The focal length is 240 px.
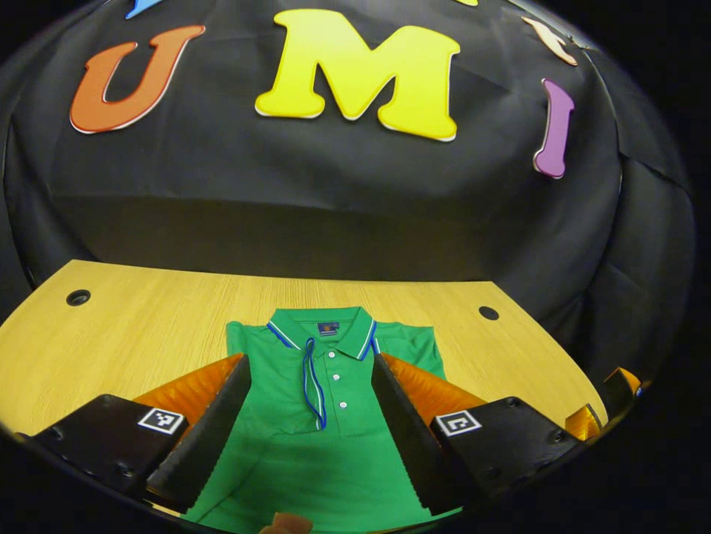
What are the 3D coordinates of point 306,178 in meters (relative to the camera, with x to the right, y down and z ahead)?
(-0.069, -0.152, 0.330)

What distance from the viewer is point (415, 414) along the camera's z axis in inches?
3.09

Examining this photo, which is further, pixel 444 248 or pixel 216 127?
pixel 444 248

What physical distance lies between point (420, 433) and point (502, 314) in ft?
1.828

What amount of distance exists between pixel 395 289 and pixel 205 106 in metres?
0.522

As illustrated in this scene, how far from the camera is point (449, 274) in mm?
548

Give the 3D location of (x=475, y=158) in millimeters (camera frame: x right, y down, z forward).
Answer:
(232, -227, 363)

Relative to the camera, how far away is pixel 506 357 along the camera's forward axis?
0.352 metres

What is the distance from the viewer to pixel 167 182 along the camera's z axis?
26.2 cm

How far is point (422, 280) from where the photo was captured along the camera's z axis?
549mm

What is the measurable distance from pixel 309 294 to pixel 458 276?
36.5 centimetres

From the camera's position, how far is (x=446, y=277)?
1.814 feet

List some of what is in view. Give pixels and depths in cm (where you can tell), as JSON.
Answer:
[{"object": "wooden table", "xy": [145, 326], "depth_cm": 25.7}, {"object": "green shirt", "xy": [330, 452]}]

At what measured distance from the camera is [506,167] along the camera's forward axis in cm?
37.7

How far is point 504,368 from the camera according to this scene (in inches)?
12.79

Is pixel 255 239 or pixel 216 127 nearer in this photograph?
pixel 216 127

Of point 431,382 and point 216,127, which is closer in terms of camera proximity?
point 431,382

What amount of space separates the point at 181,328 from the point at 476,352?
19.49 inches
